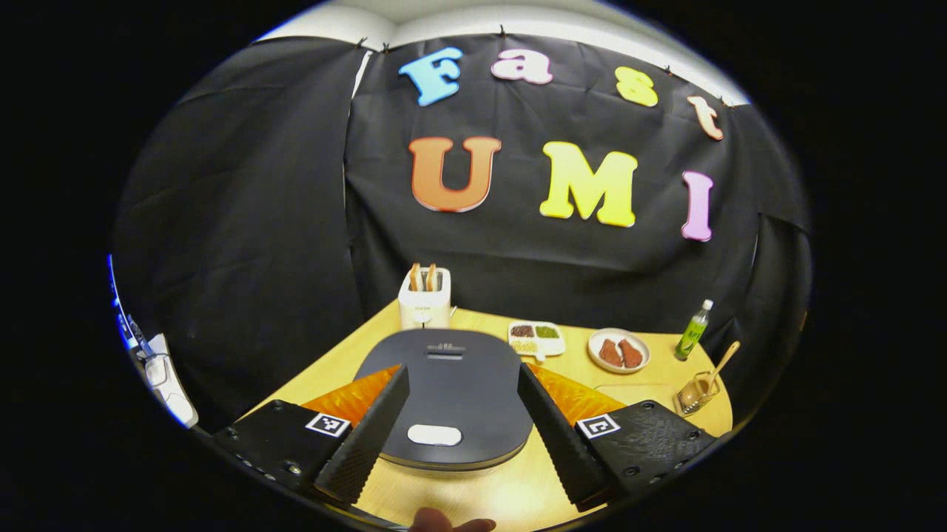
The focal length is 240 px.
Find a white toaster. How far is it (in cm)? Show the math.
Location: (422, 305)
Edge pixels: (398, 299), (450, 297)
Apparent size = sqrt((450 - 398)**2 + (299 - 297)**2) = 52 px
Physical size ~ 11.0 cm
Distance = focal length * physical size / apparent size = 240 * 11.0 / 52 = 50.8 cm
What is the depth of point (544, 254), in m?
0.713
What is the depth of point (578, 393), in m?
0.098
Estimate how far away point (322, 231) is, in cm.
71.6
